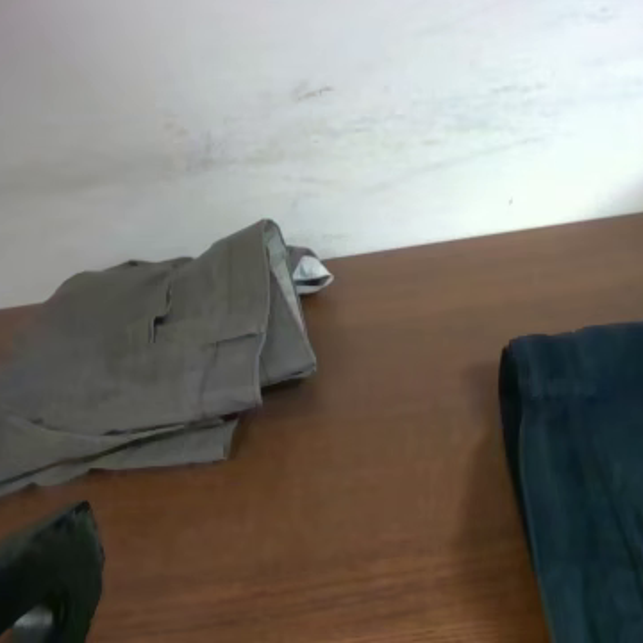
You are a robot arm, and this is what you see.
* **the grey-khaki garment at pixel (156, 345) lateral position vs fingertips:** 172 millimetres left.
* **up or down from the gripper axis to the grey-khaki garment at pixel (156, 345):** Down.
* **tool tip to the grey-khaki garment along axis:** 310 millimetres.
